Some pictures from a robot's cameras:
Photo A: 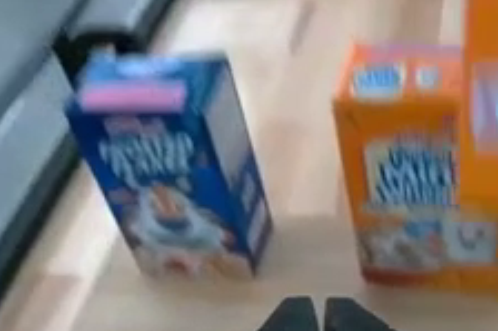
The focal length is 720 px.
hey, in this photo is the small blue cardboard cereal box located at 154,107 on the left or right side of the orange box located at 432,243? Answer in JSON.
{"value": "left"}
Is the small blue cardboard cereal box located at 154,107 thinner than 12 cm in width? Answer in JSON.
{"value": true}
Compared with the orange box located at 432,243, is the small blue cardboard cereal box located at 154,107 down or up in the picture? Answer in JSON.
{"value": "up"}
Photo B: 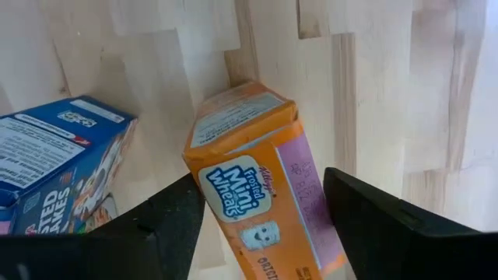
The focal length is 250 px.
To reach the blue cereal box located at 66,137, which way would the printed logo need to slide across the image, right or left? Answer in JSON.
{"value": "left"}
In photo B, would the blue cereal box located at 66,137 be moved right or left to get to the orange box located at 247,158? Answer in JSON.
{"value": "right"}
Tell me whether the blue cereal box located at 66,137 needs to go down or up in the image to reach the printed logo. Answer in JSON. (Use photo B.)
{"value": "down"}
